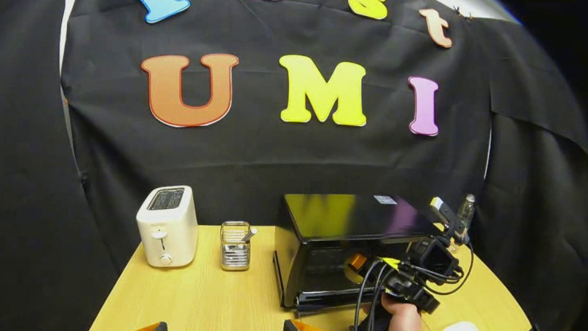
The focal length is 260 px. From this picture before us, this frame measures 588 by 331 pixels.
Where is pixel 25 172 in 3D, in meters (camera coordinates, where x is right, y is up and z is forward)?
(-0.657, 0.036, 0.377)

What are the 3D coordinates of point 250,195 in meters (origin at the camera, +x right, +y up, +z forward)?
(-0.144, -0.113, 0.824)

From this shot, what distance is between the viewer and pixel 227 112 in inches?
29.79

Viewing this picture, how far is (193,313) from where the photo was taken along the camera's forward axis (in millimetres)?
362

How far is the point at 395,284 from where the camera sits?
272mm

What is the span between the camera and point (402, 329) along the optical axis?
0.757 ft

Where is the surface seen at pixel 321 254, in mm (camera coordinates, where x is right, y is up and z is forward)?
(49, -161, 390)

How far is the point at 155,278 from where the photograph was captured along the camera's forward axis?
43.9 centimetres

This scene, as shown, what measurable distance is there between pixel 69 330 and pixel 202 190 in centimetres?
73.5

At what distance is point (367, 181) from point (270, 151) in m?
0.38

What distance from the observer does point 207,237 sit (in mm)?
640

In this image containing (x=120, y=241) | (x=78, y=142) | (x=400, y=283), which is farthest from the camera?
(x=120, y=241)

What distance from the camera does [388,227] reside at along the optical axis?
435mm

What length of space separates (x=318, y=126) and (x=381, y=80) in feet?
1.12

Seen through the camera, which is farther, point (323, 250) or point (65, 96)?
point (65, 96)

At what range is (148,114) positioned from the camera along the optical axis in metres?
0.66

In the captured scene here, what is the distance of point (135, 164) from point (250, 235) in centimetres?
43.7

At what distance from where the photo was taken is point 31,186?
0.39 m

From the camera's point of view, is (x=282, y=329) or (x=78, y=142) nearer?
(x=282, y=329)

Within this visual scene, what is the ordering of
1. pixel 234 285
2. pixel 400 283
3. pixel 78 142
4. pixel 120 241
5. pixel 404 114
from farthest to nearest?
pixel 404 114 > pixel 120 241 > pixel 78 142 > pixel 234 285 > pixel 400 283

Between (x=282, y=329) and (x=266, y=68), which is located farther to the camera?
(x=266, y=68)

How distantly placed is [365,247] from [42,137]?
822 millimetres

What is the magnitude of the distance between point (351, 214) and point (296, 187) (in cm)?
40.8
